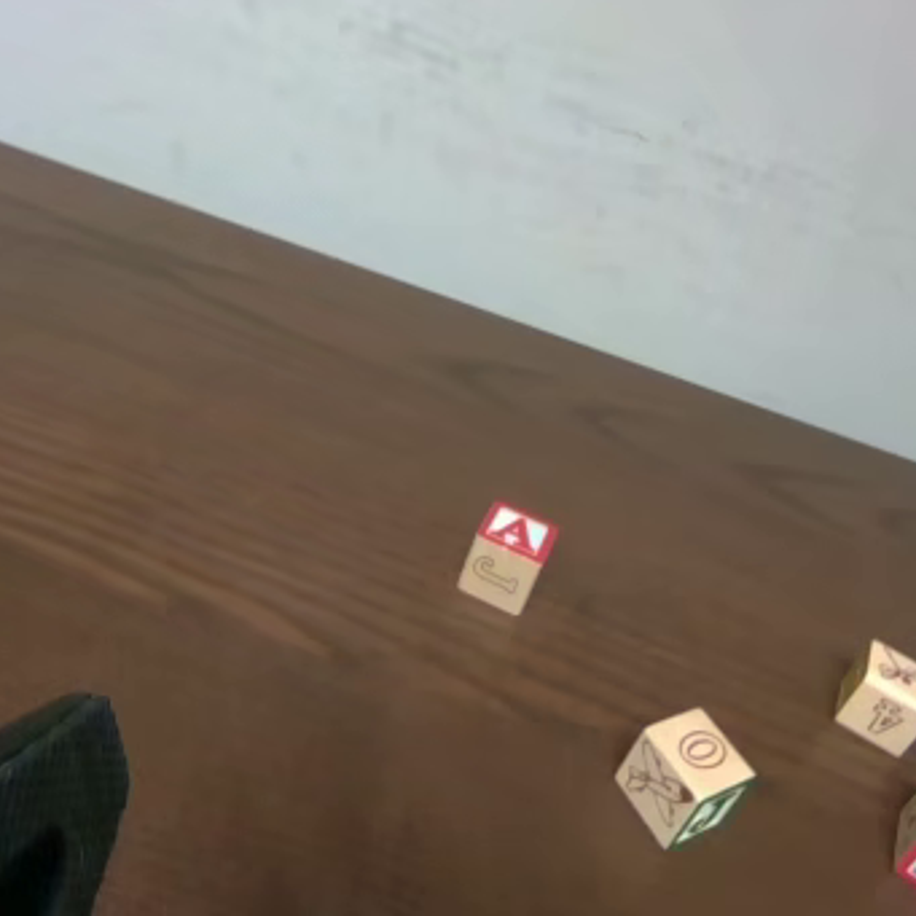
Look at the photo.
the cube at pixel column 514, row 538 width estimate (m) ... 0.028
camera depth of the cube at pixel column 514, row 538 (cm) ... 36.2
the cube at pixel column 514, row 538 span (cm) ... 4.1
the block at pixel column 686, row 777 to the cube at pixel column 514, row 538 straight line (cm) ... 11.8
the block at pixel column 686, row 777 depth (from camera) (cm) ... 28.5
